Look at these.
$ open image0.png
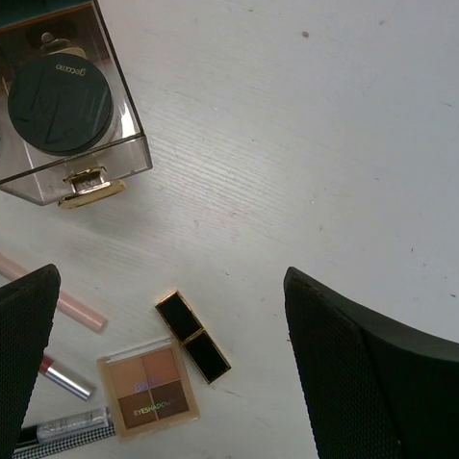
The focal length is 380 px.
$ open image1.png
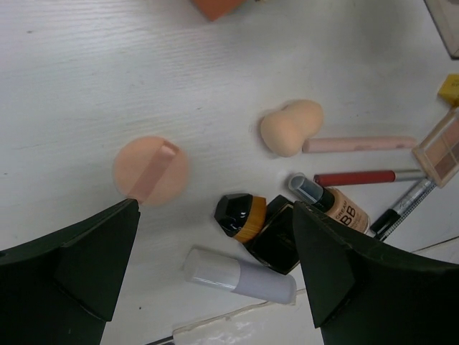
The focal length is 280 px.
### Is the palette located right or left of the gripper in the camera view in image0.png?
left

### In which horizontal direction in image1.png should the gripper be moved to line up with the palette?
right

